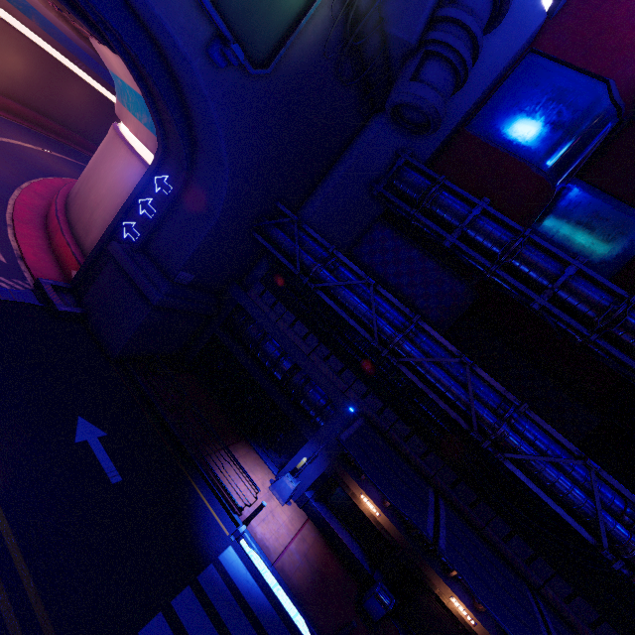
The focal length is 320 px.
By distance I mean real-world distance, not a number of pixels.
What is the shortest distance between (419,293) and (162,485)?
15.1 meters

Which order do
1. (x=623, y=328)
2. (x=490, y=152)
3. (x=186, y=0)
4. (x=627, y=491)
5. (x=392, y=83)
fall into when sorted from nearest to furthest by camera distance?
1. (x=186, y=0)
2. (x=627, y=491)
3. (x=623, y=328)
4. (x=392, y=83)
5. (x=490, y=152)

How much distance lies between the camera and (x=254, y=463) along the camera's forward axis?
15867 millimetres

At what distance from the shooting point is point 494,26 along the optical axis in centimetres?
1417

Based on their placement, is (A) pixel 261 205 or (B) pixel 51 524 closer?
(B) pixel 51 524

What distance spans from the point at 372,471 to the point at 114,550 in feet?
26.1

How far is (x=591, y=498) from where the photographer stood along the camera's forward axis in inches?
450

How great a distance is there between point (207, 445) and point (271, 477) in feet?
13.2

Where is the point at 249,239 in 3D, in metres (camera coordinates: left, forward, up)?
(3.62, 16.91, 4.15)

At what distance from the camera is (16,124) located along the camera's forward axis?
110 feet

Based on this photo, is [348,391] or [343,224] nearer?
[348,391]

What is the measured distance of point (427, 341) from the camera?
552 inches

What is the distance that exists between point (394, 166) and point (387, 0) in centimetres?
667

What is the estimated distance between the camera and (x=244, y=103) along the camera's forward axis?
38.1ft

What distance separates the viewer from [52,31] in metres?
32.2

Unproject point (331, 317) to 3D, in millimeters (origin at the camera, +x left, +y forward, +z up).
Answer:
(-784, 17297, -27)

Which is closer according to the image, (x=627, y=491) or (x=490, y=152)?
(x=627, y=491)

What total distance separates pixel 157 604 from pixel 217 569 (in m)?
2.25

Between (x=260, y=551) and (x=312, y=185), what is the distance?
17.2m

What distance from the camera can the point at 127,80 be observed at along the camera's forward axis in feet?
52.4

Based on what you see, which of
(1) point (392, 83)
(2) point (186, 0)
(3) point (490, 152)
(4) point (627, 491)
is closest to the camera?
(2) point (186, 0)

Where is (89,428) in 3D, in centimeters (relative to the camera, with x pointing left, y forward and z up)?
(831, 1159, -404)

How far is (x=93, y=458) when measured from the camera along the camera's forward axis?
35.4 feet
